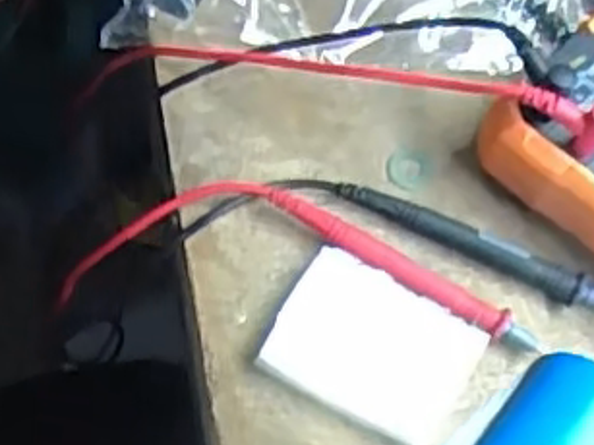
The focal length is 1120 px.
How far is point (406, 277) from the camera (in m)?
0.41
